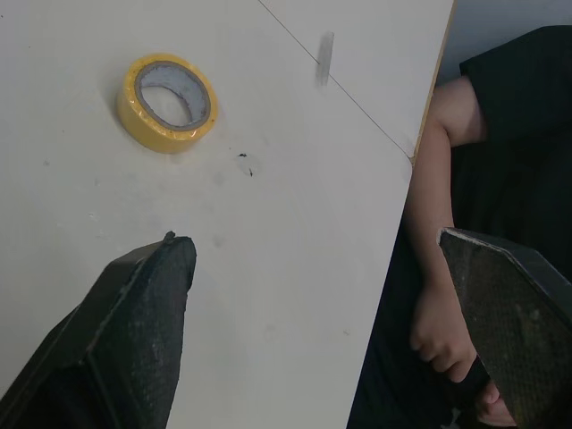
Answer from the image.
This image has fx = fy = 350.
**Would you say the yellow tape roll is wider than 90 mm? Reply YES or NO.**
NO

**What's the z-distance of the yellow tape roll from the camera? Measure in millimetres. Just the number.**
183

